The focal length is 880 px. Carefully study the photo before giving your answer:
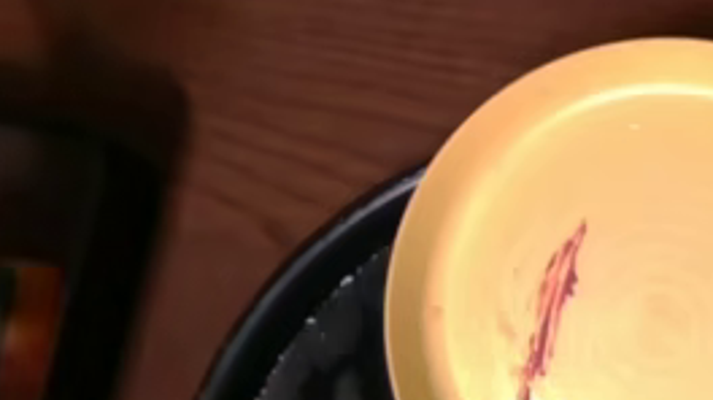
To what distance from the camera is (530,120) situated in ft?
0.981

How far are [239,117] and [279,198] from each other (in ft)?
0.151

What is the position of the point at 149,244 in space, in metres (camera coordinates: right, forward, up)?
(-0.094, 0.420, -0.021)

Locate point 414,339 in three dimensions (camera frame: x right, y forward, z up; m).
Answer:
(0.022, 0.320, -0.051)

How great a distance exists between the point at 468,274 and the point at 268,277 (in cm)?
10.3

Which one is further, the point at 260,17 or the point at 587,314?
the point at 260,17

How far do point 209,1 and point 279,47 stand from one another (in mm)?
50

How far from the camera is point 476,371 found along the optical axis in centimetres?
31.6

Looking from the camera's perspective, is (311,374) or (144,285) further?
(144,285)

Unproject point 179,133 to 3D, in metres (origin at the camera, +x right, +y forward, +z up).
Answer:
(-0.081, 0.424, 0.030)

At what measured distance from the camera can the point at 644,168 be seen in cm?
28.8

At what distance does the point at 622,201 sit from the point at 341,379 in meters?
0.134

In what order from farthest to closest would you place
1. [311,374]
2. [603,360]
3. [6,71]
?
[6,71] > [311,374] > [603,360]

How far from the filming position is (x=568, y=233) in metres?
0.302

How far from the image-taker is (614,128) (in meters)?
0.292

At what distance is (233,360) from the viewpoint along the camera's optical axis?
35.9 cm

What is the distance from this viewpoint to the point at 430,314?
0.320m

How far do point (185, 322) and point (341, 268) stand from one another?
0.299ft

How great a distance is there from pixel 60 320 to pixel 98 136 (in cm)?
8.3

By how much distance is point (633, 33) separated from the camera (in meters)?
0.325

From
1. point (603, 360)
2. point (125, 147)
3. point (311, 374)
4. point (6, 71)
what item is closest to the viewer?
point (603, 360)

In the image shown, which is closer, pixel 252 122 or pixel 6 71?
pixel 252 122

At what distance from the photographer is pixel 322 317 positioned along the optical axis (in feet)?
1.178
